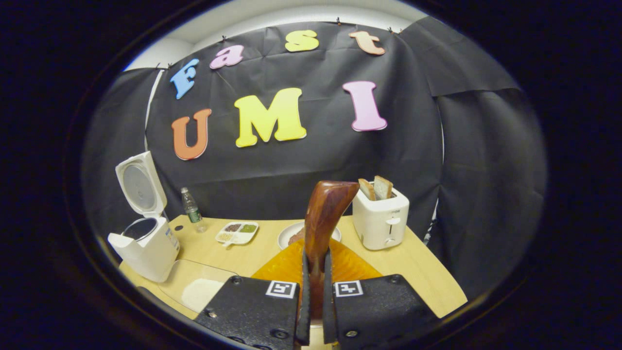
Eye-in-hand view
From the viewpoint of this photo, the divided dish @ (237, 232) is 20.5 inches away.
Relative to the camera, the spot at (273, 215) sits at a depth of 29.9 inches.
Between the white toaster @ (382, 219) and the small bottle @ (193, 204), the nearer to the camera turns out to be the white toaster.
The depth of the dark wooden spoon @ (324, 214) is 3.8 inches.
The range from the camera to the spot at (287, 111) is 26.2 inches.
Looking through the camera, the plate @ (289, 233) is about 20.4 inches away.
A string stretched from the divided dish @ (237, 232) to the small bottle @ (193, 204) would measure 9.3 inches.
Between the spot at (211, 91) and the spot at (342, 248), the one lying at greater depth is the spot at (211, 91).
